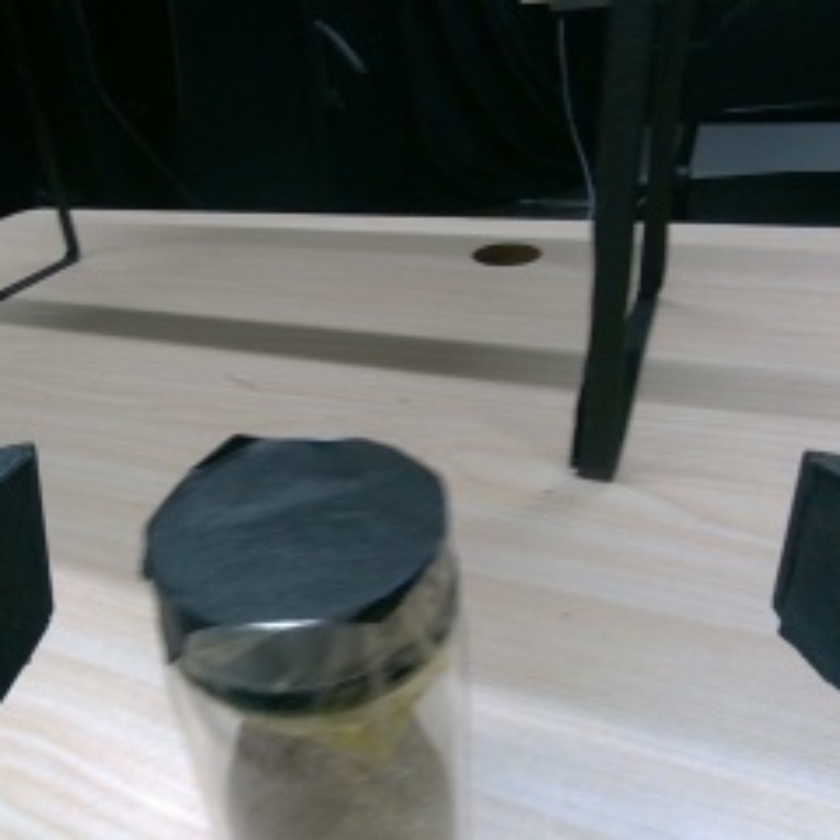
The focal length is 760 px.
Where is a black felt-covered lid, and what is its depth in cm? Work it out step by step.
Pixel: (295, 554)
Endpoints: (148, 574), (453, 574)
Size in the image = 453 - 148 = 305 px
Real size ≈ 5.1 cm
Depth = focal length × real size / size in the image = 760 × 5.1 / 305 = 12.7 cm
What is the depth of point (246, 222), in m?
0.69
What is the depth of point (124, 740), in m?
0.23
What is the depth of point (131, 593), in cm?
28.0
